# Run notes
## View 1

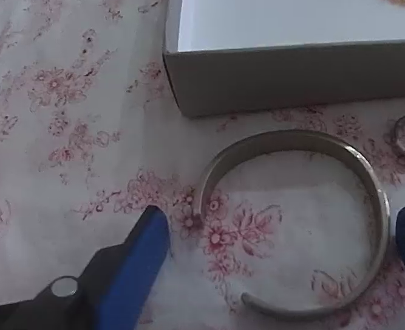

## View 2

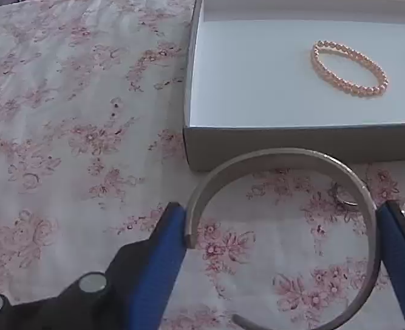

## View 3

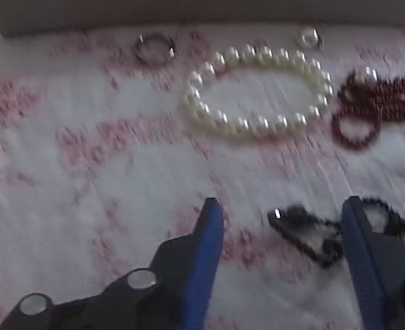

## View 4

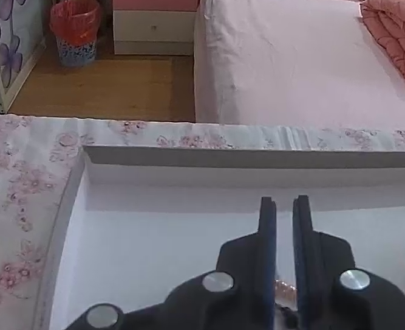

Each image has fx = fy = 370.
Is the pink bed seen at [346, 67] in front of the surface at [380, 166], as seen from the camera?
No.
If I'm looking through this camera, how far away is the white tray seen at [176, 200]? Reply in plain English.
The depth is 25 centimeters.
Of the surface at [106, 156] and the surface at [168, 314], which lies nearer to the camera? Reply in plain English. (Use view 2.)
That's the surface at [168, 314].
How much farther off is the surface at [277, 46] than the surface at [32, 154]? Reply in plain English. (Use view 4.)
83 centimeters farther.
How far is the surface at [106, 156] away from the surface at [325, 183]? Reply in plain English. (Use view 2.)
That's roughly 14 centimeters.
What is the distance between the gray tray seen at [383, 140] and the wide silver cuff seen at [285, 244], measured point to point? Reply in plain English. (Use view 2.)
8 centimeters or so.
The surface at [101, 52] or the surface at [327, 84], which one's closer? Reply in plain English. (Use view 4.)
The closer one is the surface at [327, 84].
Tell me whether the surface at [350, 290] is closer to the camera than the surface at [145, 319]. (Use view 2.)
No.
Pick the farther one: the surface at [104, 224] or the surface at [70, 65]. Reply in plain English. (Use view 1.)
The surface at [70, 65], I'd say.
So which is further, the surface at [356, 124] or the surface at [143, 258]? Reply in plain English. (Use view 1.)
I think the surface at [356, 124].
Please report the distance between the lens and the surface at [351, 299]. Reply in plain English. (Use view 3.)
I'd estimate 13 centimeters.
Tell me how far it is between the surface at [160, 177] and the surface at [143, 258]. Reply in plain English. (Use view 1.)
I get 4 centimeters.
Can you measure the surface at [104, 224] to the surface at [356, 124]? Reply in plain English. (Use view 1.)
10 centimeters or so.
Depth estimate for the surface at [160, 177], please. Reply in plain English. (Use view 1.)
Roughly 14 centimeters from the viewpoint.
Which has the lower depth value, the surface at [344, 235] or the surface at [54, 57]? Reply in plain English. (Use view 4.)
Pretty sure it's the surface at [344, 235].
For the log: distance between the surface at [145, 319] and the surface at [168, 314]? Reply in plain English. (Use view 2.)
Somewhere around 10 centimeters.
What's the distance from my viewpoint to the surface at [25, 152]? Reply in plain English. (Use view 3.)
The camera is 15 centimeters from the surface at [25, 152].
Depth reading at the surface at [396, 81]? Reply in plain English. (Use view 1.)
Around 13 centimeters.
